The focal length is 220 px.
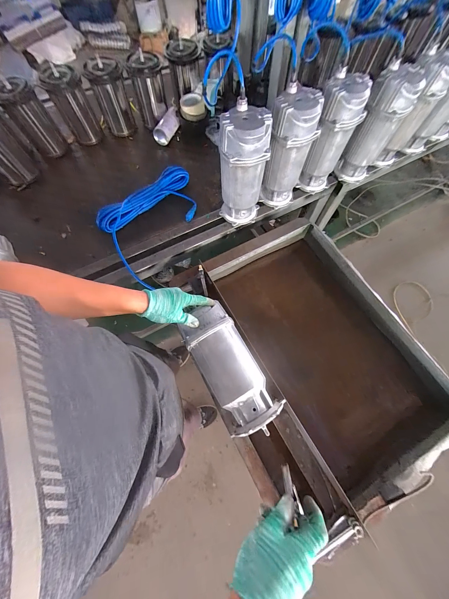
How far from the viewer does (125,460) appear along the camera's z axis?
0.802 ft

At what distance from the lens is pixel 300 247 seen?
0.936m

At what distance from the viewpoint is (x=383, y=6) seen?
788 millimetres

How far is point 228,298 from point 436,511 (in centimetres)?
171.2

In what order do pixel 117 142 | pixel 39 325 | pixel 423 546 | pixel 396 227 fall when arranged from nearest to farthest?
pixel 39 325, pixel 117 142, pixel 423 546, pixel 396 227

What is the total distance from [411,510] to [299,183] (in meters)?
1.892

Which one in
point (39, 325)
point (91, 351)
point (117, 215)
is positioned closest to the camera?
point (39, 325)

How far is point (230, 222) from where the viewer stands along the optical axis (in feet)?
2.523

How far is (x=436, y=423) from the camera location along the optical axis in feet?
2.067

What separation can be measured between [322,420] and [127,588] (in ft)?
4.180

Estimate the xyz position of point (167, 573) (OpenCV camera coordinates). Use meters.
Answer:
(-0.276, 1.327, 1.064)

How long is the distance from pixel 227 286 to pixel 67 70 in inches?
38.63

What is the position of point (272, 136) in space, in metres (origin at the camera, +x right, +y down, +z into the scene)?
(0.130, -0.438, 0.590)

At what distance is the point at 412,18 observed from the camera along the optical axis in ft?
3.225

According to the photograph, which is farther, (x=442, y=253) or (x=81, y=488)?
(x=442, y=253)

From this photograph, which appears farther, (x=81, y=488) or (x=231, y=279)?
(x=231, y=279)

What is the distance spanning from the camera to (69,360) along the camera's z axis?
0.772 ft

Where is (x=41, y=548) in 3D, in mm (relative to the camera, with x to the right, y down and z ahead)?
(-121, 165, 145)

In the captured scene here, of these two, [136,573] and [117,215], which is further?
[136,573]

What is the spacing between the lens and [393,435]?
67.8 cm

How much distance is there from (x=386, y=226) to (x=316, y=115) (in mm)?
1643

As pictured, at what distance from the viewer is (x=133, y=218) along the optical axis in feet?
2.552

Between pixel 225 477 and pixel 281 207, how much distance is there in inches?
54.43
